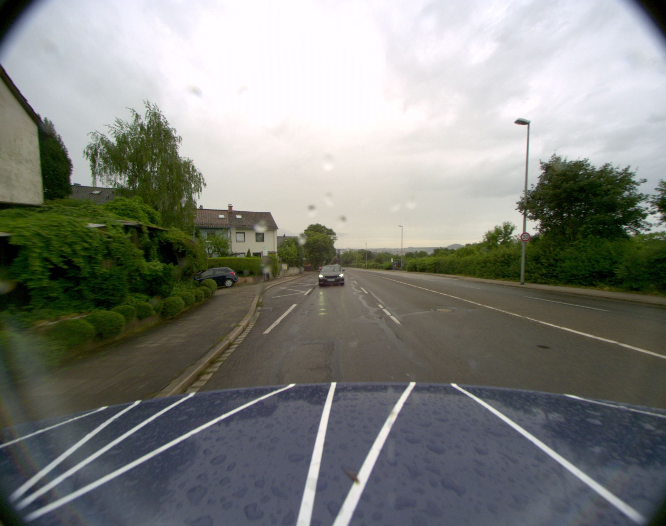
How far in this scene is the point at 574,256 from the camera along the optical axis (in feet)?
42.3

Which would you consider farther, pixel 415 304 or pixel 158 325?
pixel 415 304

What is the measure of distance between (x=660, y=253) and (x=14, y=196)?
80.5ft

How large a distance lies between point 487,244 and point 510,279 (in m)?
6.81

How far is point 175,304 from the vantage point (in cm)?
637

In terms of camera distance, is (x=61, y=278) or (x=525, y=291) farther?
(x=525, y=291)

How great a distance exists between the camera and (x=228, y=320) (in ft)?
22.6

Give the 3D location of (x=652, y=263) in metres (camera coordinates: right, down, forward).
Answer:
(13.07, -0.08, 9.61)

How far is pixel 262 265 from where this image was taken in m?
20.6

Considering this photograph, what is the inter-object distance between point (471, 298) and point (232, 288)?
1395cm

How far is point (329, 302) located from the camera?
394 inches

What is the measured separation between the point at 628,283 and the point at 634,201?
445 centimetres

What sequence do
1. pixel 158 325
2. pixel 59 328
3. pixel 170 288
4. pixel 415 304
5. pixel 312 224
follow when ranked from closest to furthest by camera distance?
1. pixel 59 328
2. pixel 158 325
3. pixel 170 288
4. pixel 415 304
5. pixel 312 224

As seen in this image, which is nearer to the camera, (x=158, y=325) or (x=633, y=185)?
(x=158, y=325)

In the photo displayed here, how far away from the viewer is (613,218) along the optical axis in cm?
1254

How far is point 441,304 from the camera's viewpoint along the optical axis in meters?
8.87

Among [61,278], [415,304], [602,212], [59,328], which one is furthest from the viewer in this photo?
[602,212]

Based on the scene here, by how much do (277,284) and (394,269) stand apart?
47.6 meters

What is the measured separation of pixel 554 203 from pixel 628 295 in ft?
22.1

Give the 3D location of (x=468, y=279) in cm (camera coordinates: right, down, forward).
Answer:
(1291, 135, 2249)

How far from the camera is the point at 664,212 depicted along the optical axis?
401 inches

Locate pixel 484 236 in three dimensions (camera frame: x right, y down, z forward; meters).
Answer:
(15.77, -3.03, 24.46)

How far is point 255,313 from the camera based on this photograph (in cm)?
847
